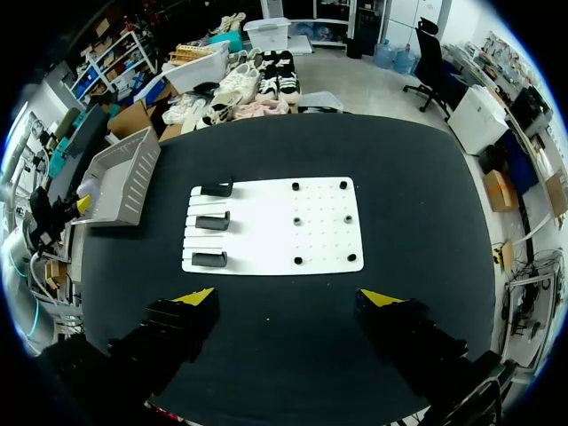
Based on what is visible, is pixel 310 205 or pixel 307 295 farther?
pixel 310 205

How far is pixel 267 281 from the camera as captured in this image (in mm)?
276

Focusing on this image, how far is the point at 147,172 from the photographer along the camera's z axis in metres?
0.35

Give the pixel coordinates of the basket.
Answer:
(120, 182)

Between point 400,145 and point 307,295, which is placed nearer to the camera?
point 307,295

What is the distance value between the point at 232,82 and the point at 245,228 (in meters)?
0.82

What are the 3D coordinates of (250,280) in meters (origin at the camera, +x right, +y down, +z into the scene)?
(-0.058, 0.089, 0.278)

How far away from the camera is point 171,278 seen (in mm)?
286

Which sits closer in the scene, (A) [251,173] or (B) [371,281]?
(B) [371,281]

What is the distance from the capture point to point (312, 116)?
0.38 m

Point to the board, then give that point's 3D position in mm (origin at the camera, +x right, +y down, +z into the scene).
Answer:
(276, 226), at (-18, 6, 293)

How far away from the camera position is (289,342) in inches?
9.65

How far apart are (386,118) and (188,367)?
69.3 centimetres

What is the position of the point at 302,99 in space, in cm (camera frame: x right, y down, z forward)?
(12.7, -109.6, 140.6)

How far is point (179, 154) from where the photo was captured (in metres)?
0.37

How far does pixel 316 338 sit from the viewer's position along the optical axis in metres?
0.24

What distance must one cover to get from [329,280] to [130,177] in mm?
439

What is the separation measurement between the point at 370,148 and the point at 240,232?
301mm

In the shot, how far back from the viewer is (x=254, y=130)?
1.220 ft
